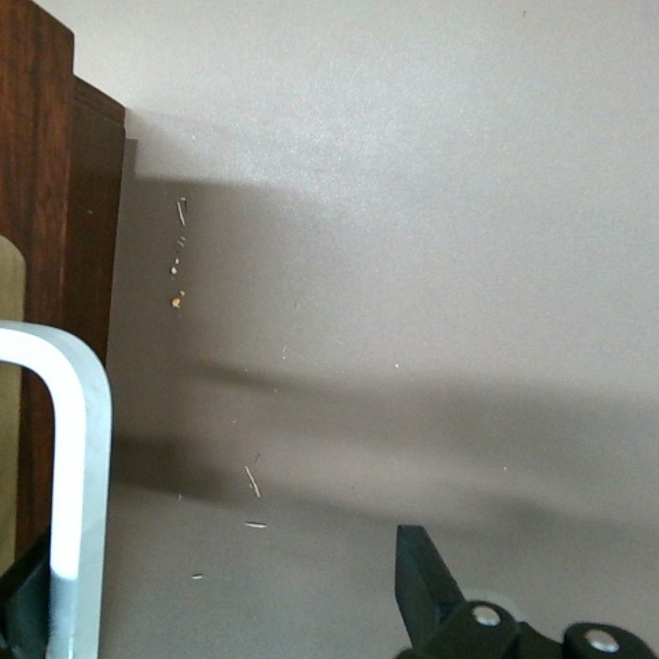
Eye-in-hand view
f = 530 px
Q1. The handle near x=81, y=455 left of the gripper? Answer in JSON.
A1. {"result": true}

